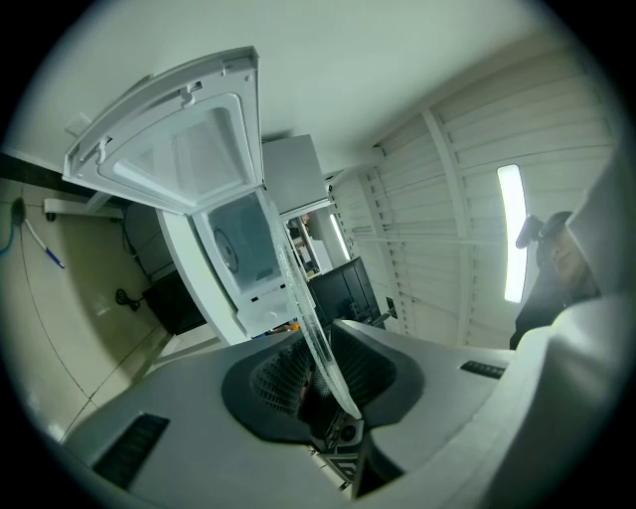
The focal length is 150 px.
**Question:** What is the distance between the camera and the spot at pixel (244, 173)? In centimeters, please.
**Answer:** ~30.0 cm

**Question:** Please estimate how far the spot at pixel (299, 118) lies from the spot at pixel (244, 173). In centimeters, please.
**Answer:** ~92.8 cm

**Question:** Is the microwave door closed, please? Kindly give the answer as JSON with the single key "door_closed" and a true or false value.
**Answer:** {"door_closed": false}

**Question:** Distance of the spot at pixel (421, 144) from the lens? In centimeters, please.
**Answer:** ~146.8 cm

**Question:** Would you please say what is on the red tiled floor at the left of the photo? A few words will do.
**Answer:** The floor is pale, not red.

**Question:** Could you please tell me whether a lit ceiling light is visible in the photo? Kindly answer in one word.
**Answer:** Yes

**Question:** I'd like the distance from the camera to the spot at pixel (343, 162). In centimeters, please.
**Answer:** ~180.2 cm

